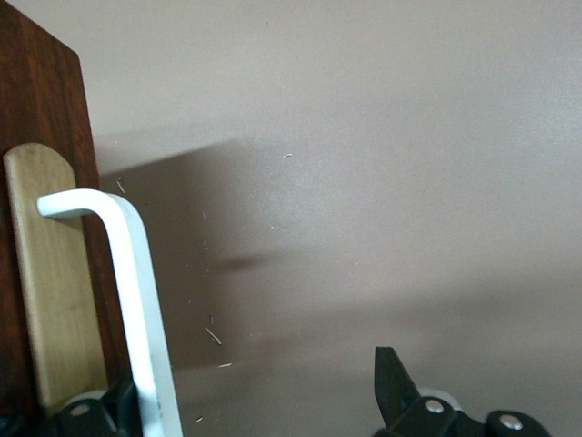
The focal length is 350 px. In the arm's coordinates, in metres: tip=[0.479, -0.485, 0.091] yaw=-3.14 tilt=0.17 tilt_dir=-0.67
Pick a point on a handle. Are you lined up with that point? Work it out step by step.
Handle: at (122, 220)
Spot straight below the gripper: (298, 307)
Gap right in the image ≈ -0.042 m
Gap up in the image ≈ 0.063 m
Image right, in the arm's axes = (cos(yaw), sin(yaw)) = (cos(-3.14), sin(-3.14)) = (-1.000, -0.002)
Image up, in the arm's axes = (-sin(yaw), cos(yaw)) = (0.002, -1.000)
Move = gap right * image right + gap up * image up = -0.042 * (-1.000, -0.002) + 0.063 * (0.002, -1.000) = (0.042, -0.063) m
Goal = tip + move = (0.479, -0.485) + (0.042, -0.063) = (0.521, -0.548) m
Distance to move = sqrt(0.042^2 + (-0.063)^2) = 0.076 m
Lined up (within 0.02 m)? 0.076 >= 0.02, so no
